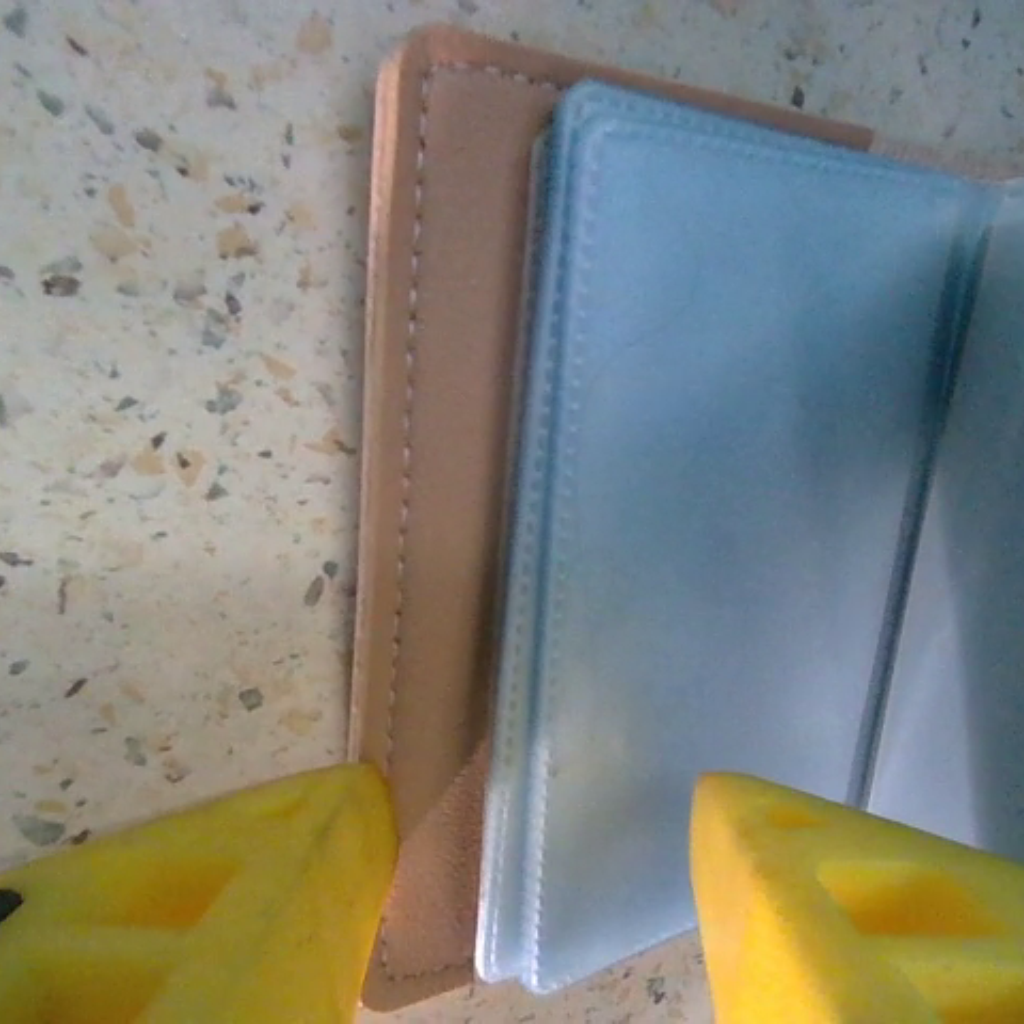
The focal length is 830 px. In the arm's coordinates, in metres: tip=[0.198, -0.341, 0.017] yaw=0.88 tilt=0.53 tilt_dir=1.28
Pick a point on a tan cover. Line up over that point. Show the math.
Tan cover: pixel (434, 427)
Where the gripper would land: (529, 815)
Gap right in the picture ≈ -0.009 m
Gap up in the picture ≈ 0.045 m
Picture right, in the arm's axes = (cos(yaw), sin(yaw)) = (cos(0.88), sin(0.88)) = (0.637, 0.771)
Picture up, in the arm's axes = (-sin(yaw), cos(yaw)) = (-0.771, 0.637)
Move = gap right × picture right + gap up × picture up = -0.009 × (0.637, 0.771) + 0.045 × (-0.771, 0.637) = (-0.040, 0.022) m
New position = tip + move = (0.198, -0.341) + (-0.040, 0.022) = (0.158, -0.319) m
Length of the move = √((-0.040)² + 0.022²) = 0.046 m
Lined up to begin with (within 0.02 m)? 0.046 ≥ 0.02, so no
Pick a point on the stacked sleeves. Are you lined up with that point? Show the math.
Stacked sleeves: pixel (730, 491)
Where the gripper would land: (529, 815)
Gap right in the picture ≈ 0.022 m
Gap up in the picture ≈ 0.036 m
Picture right, in the arm's axes = (cos(yaw), sin(yaw)) = (cos(0.88), sin(0.88)) = (0.637, 0.771)
Picture up, in the arm's axes = (-sin(yaw), cos(yaw)) = (-0.771, 0.637)
Move = gap right × picture right + gap up × picture up = 0.022 × (0.637, 0.771) + 0.036 × (-0.771, 0.637) = (-0.014, 0.040) m
New position = tip + move = (0.198, -0.341) + (-0.014, 0.040) = (0.184, -0.301) m
Length of the move = √((-0.014)² + 0.040²) = 0.042 m
Lined up (within 0.02 m)? 0.042 ≥ 0.02, so no
